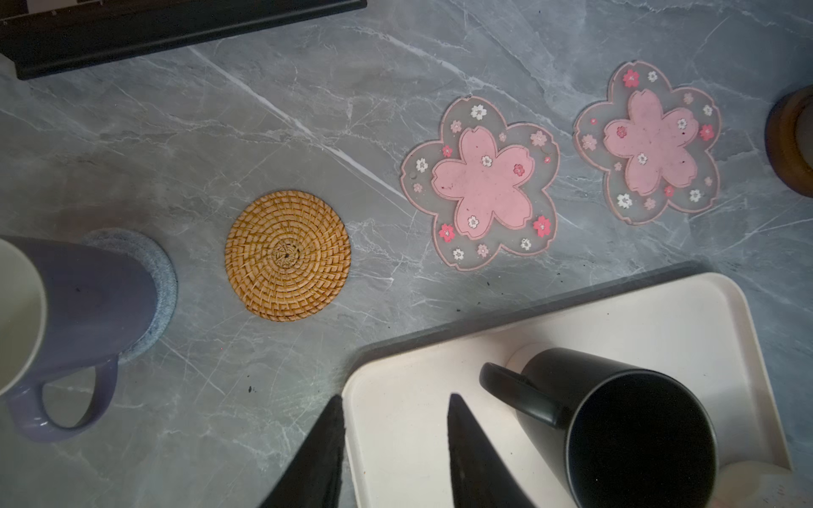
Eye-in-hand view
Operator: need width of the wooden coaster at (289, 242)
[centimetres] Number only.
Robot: 10.6
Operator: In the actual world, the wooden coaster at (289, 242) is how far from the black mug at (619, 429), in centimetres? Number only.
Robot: 29.0
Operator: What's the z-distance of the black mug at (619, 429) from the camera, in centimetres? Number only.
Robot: 20.6
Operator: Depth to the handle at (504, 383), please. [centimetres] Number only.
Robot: 17.6
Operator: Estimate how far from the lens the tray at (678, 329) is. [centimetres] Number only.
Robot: 26.8
